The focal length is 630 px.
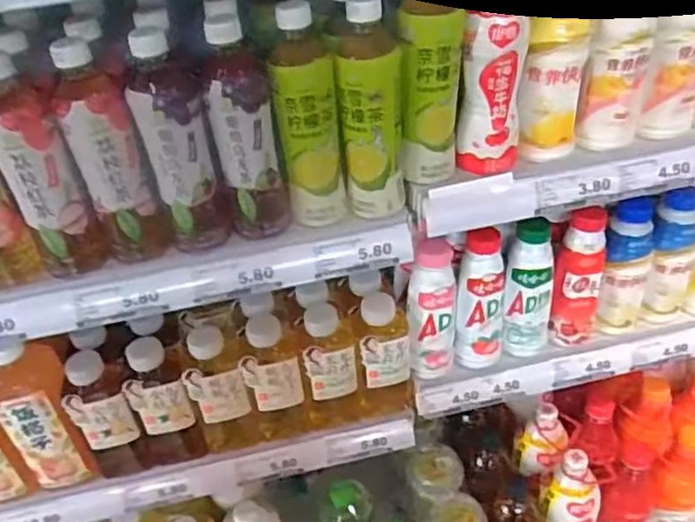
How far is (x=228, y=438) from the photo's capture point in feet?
2.68

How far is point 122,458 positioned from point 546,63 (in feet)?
2.19

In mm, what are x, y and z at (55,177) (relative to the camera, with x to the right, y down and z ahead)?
(-257, -73, 551)

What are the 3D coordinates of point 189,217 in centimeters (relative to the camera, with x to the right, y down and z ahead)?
(-14.8, -4.1, 59.3)

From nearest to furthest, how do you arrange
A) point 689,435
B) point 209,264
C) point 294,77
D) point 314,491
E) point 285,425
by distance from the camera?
point 294,77 → point 209,264 → point 285,425 → point 689,435 → point 314,491

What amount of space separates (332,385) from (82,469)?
0.32m

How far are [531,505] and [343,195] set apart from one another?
57.1 centimetres

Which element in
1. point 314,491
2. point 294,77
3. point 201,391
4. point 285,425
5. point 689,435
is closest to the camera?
point 294,77

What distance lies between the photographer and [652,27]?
605 millimetres

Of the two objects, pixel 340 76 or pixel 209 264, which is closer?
pixel 340 76

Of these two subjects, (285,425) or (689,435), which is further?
(689,435)

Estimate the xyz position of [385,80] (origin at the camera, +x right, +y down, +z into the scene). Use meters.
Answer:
(0.033, -0.158, 0.558)

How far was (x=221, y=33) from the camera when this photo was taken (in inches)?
20.58

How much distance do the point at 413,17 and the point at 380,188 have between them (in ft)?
0.53

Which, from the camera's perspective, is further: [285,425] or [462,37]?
[285,425]

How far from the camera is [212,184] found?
1.954 ft

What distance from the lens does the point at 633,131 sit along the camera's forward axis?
0.66 metres

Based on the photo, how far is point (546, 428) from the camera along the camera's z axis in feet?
3.10

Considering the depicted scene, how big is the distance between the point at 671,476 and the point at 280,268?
2.352ft

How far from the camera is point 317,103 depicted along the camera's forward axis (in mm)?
564

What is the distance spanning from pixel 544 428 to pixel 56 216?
2.398 feet

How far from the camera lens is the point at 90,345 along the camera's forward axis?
747 mm

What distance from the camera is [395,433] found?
84.0cm
